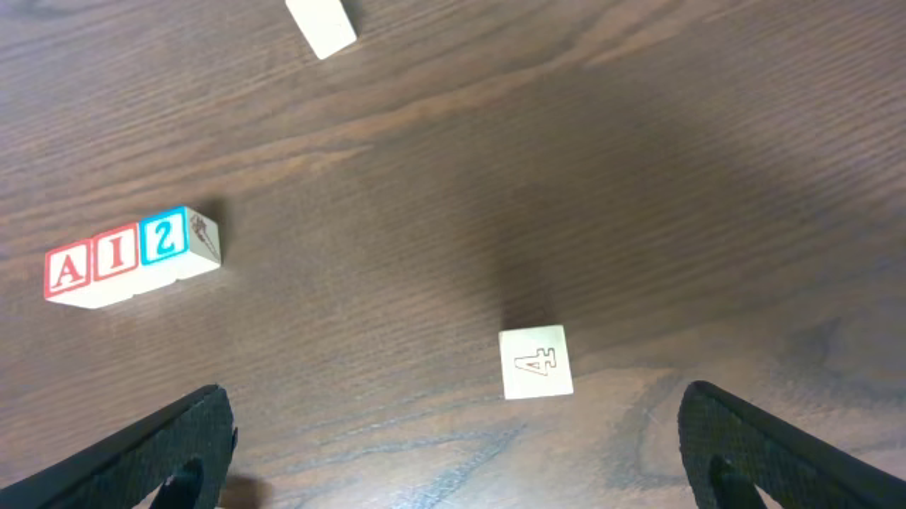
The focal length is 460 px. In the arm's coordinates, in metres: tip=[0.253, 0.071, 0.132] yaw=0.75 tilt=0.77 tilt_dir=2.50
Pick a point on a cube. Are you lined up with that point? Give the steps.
Cube: pixel (70, 266)
Going straight down, the gripper lands at: (500, 414)
Gap right in the picture: about -0.240 m
Gap up in the picture: about 0.077 m
Picture right, in the arm's axes = (cos(yaw), sin(yaw)) = (cos(0.75), sin(0.75)) = (0.732, 0.682)
Picture up, in the arm's axes = (-sin(yaw), cos(yaw)) = (-0.682, 0.732)
Move = gap right * picture right + gap up * picture up = -0.240 * (0.732, 0.682) + 0.077 * (-0.682, 0.732) = (-0.228, -0.107) m
New position = tip + move = (0.253, 0.071) + (-0.228, -0.107) = (0.025, -0.036) m
Distance to move = sqrt((-0.228)^2 + (-0.107)^2) = 0.252 m
Lined up (within 0.02 m)? 0.252 >= 0.02, so no
